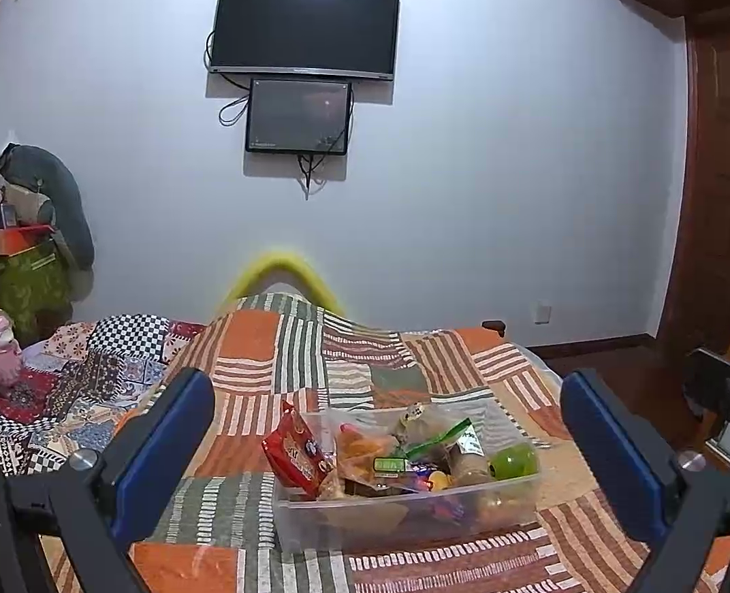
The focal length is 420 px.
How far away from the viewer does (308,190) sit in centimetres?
163.0

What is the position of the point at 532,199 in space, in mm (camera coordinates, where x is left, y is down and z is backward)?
(-771, -440, -1786)

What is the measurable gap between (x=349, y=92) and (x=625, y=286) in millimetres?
1806

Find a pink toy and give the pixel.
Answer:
(2, 350)

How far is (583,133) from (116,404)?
7.014 feet

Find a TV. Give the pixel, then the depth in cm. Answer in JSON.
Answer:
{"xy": [304, 23], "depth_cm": 134.2}

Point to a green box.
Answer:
(28, 282)

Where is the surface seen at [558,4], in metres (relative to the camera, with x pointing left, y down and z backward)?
(-0.922, -1.382, -1.485)

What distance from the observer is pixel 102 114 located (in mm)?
1383

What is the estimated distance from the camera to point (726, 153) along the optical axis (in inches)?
57.07

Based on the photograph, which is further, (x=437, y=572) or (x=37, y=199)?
(x=37, y=199)

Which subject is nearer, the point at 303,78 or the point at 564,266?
the point at 303,78

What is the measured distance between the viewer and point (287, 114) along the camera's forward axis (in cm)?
145.1

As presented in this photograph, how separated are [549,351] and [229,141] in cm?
185.6

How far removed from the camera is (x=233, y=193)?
1.59m

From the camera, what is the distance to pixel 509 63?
1.56m

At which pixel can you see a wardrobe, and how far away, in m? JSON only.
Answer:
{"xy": [729, 152], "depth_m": 1.428}

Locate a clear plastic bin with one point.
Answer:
[361,520]

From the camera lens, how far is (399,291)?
6.021ft

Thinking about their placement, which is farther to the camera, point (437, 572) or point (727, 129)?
point (727, 129)

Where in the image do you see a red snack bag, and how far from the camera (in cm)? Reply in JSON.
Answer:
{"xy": [293, 455], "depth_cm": 35.6}

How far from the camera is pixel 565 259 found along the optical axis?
1.92 meters

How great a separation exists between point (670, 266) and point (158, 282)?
2.68 metres
